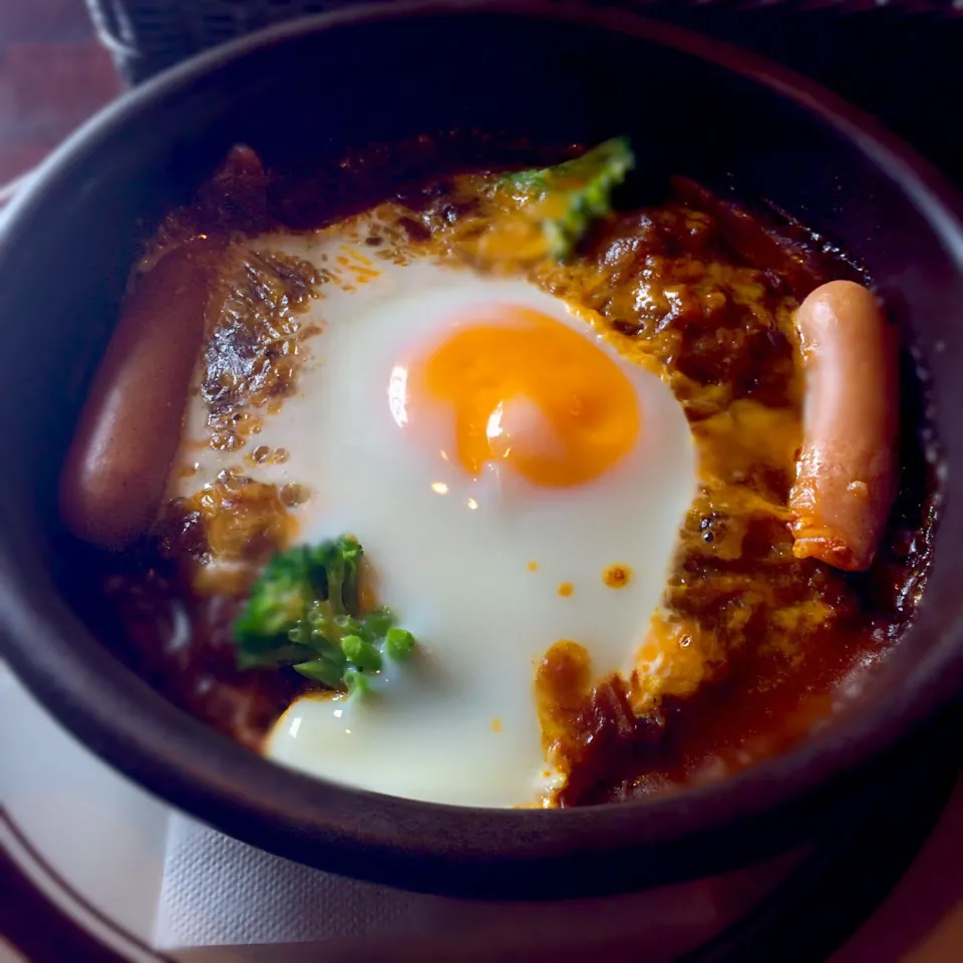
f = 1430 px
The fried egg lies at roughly 22 cm from the camera.
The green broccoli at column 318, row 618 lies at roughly 21 cm from the camera.
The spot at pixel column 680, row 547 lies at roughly 22 cm from the camera.
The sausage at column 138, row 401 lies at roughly 22 cm from the camera.
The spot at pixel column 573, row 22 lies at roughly 24 cm from the camera.
